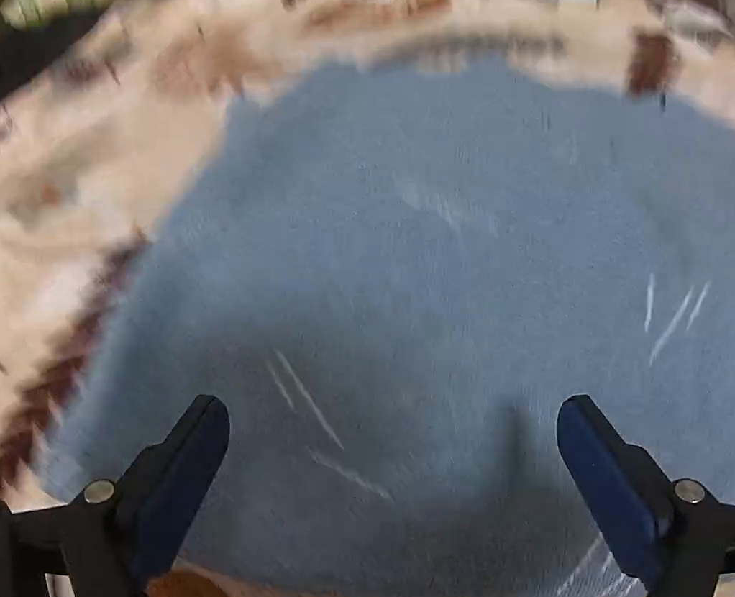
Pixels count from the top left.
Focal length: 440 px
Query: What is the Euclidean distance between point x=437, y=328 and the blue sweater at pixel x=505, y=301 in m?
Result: 0.031
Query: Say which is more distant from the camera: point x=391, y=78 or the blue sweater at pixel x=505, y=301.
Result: point x=391, y=78
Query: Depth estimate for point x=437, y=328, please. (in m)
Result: 0.171
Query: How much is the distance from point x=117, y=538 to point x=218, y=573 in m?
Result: 0.094
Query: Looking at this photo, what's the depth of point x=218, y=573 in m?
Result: 0.134
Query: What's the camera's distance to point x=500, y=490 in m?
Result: 0.137
